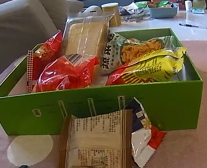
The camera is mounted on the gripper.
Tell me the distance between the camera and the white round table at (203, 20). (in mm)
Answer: Roughly 974 millimetres.
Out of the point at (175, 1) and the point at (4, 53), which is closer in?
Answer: The point at (4, 53) is the nearer one.
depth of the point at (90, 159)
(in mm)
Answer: The depth is 201 millimetres.
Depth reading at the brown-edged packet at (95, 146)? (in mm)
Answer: 207 millimetres from the camera.
